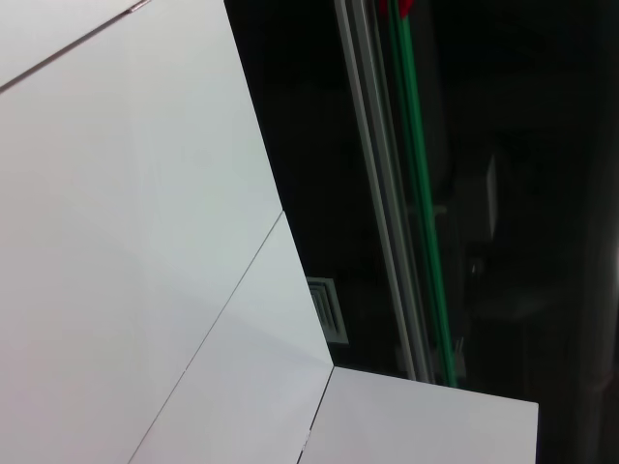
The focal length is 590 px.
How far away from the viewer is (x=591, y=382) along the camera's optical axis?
3278 mm

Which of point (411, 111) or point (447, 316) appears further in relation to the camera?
point (447, 316)

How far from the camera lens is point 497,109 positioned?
7.886ft

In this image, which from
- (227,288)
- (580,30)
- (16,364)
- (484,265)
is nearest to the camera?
(16,364)

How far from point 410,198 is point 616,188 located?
0.858 meters

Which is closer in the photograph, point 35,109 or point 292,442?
point 35,109

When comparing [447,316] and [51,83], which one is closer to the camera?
[51,83]

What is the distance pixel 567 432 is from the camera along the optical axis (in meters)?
3.628

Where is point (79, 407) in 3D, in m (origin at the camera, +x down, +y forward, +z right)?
(0.171, 0.590, -0.222)

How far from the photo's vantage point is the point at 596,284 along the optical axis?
2823mm

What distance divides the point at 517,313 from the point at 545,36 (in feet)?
4.937

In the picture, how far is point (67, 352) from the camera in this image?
0.575 m

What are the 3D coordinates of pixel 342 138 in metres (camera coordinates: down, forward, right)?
(-0.428, 2.612, 0.175)

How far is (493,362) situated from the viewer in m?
3.430

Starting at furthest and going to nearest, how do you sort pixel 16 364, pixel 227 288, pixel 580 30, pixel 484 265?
pixel 484 265 → pixel 580 30 → pixel 227 288 → pixel 16 364

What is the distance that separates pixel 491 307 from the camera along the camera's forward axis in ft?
10.327

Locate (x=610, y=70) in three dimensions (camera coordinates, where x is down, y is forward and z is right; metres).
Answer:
(-0.602, 2.167, 1.120)

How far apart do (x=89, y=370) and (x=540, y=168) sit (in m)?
2.307

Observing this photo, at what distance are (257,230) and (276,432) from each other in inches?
13.53

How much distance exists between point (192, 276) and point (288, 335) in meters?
0.316

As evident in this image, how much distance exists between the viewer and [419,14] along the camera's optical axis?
224.1 centimetres

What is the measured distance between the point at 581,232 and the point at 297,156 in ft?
4.345

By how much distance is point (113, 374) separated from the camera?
63.5cm
